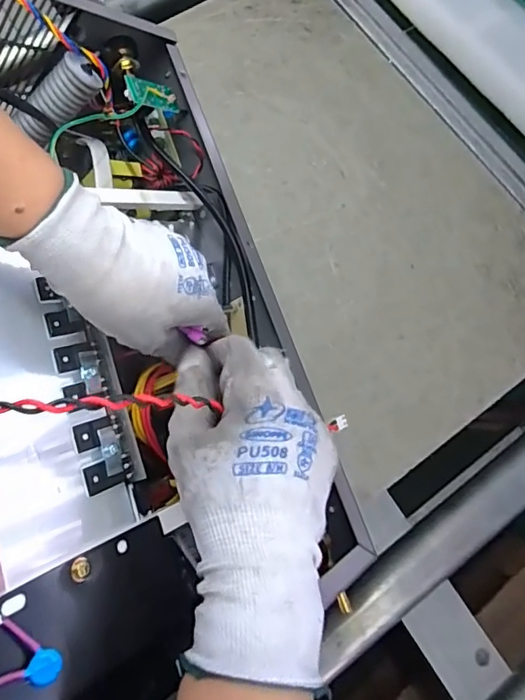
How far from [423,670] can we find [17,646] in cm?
112.5

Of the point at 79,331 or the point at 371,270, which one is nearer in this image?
the point at 79,331

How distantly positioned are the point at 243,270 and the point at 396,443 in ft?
0.845

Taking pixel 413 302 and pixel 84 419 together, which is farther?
pixel 413 302

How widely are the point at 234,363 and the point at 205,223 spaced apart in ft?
0.662

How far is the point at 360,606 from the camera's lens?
540 millimetres

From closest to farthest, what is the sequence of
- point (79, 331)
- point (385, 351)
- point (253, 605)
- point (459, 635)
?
point (253, 605) < point (79, 331) < point (385, 351) < point (459, 635)

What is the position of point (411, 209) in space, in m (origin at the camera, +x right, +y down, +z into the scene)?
(0.173, -0.171, 0.566)

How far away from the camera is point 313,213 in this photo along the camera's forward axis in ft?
1.824

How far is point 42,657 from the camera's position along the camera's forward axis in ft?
0.775

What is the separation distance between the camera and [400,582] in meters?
0.545

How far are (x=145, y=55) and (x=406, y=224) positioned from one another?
34.3cm

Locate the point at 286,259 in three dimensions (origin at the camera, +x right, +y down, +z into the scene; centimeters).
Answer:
(2.6, -10.7, 54.3)

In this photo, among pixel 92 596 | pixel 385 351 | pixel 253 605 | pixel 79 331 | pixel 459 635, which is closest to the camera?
pixel 253 605

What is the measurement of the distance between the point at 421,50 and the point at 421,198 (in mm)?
221

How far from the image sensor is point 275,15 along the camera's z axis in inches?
22.93

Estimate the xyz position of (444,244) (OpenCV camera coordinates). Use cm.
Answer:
(20.6, -12.7, 56.7)

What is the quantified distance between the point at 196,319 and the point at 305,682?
170 mm

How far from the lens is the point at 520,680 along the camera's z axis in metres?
0.569

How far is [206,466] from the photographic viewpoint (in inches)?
9.97

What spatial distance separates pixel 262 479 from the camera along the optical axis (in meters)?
0.251

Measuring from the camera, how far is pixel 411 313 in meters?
0.553

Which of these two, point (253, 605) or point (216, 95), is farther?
point (216, 95)
